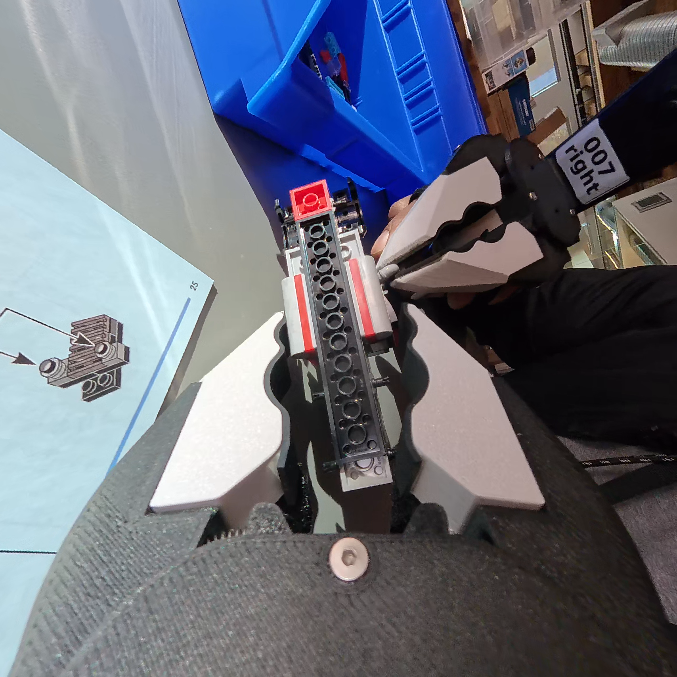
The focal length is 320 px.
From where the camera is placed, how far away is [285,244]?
0.137 metres

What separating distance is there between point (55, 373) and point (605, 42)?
22.862ft

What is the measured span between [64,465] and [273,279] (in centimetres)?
11.2

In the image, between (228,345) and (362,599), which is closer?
(362,599)

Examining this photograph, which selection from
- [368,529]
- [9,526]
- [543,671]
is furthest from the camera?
[368,529]

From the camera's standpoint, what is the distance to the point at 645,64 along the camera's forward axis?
3391 mm

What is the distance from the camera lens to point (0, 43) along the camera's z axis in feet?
0.321

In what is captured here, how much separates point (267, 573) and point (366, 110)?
364 mm

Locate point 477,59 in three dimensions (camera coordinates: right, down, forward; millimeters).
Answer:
(549, -1098, 1259)

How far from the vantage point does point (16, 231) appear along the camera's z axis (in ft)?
0.291

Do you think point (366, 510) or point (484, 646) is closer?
point (484, 646)

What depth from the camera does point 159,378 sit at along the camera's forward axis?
0.355 feet

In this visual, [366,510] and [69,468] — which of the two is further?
[366,510]

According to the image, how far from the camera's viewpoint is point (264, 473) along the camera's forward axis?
0.068 m

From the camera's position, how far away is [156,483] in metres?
0.066

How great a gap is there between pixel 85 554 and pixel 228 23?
0.196 metres

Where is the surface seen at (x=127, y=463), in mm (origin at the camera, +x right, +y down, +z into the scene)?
(-46, 27, 70)

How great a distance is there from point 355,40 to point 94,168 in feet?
1.008

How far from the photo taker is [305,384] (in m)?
0.165

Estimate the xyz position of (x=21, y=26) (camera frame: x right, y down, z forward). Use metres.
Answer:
(-0.098, -0.097, 0.104)

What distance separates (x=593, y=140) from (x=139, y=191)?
23.6cm

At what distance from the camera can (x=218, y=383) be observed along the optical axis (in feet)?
0.301

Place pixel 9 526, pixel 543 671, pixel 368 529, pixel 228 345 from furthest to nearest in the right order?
pixel 368 529 → pixel 228 345 → pixel 9 526 → pixel 543 671
